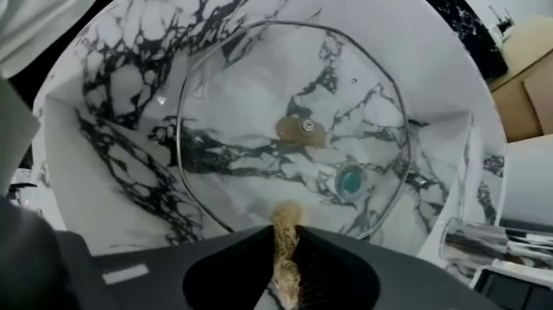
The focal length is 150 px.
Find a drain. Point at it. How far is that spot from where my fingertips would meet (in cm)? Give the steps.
Where the fingertips would meet: at (278, 226), depth ≈ 10.7 cm
Drain: at (351, 177), depth ≈ 23.3 cm
Forward = object depth - fingertip depth = 23.3 - 10.7 = 12.6 cm
Right of the fingertips ≈ 11.2 cm
Down from the fingertips ≈ -1.8 cm
Distance = √(forward² + right² + down²) = √(12.6² + 11.2² + (-1.8)²) = 17.0 cm
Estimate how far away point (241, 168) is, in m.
0.20
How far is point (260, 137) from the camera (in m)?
0.21
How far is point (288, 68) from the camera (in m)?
0.23
